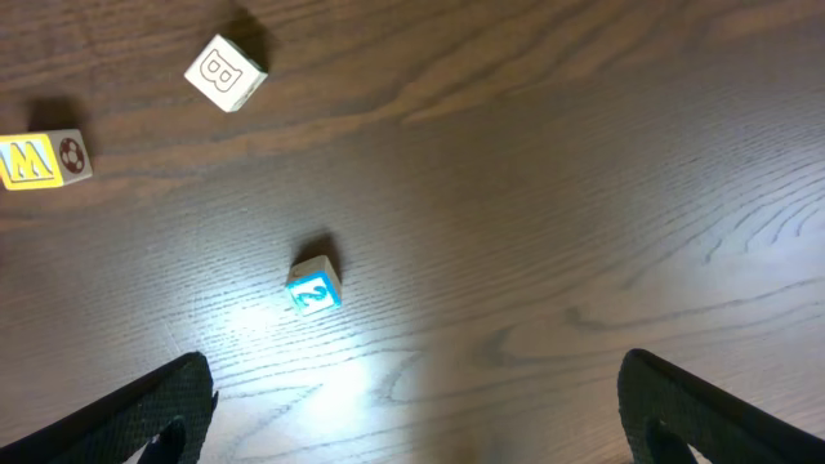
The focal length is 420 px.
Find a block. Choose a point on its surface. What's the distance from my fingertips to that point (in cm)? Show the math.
Where the fingertips would meet: at (407, 383), depth ≈ 9.5 cm
Block: at (224, 75), depth ≈ 23.2 cm
Forward = object depth - fingertip depth = 23.2 - 9.5 = 13.7 cm
Right of the fingertips ≈ -10.2 cm
Down from the fingertips ≈ -12.1 cm
Distance = sqrt(forward^2 + right^2 + down^2) = sqrt(13.7^2 + (-10.2)^2 + (-12.1)^2) = 20.9 cm
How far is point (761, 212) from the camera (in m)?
0.349
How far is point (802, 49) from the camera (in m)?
0.311
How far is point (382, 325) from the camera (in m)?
0.329
